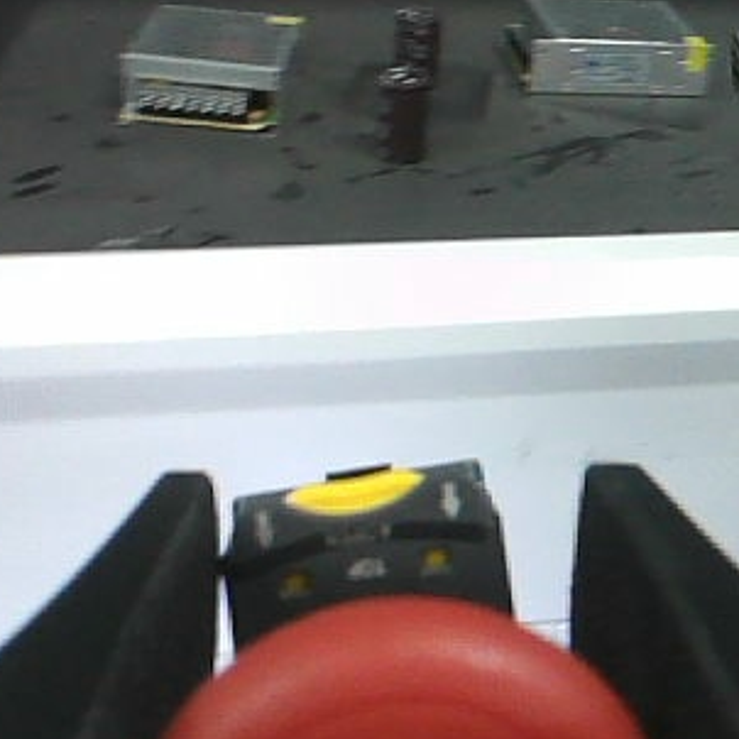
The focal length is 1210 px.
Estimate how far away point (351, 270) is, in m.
0.536
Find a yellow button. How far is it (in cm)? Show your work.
Pixel: (353, 495)
Edges: (295, 506), (420, 483)
Span in the image = √((420 − 295)² + (506 − 483)²) = 127 px
Actual span ≈ 1.3 cm
Depth = focal length × actual span / span in the image = 1210 × 1.3 / 127 = 12.4 cm
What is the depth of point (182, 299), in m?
0.518
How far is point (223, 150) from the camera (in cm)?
67.1
